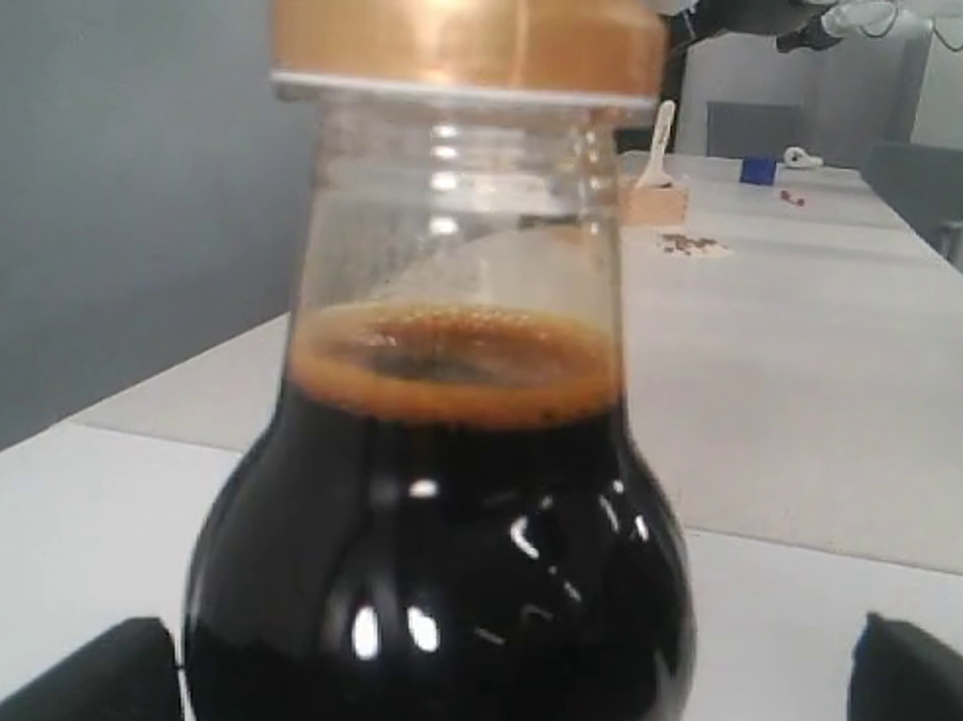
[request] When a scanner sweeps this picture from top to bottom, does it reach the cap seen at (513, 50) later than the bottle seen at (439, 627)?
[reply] No.
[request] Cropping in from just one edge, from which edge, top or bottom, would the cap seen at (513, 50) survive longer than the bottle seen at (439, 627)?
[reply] Bottom.
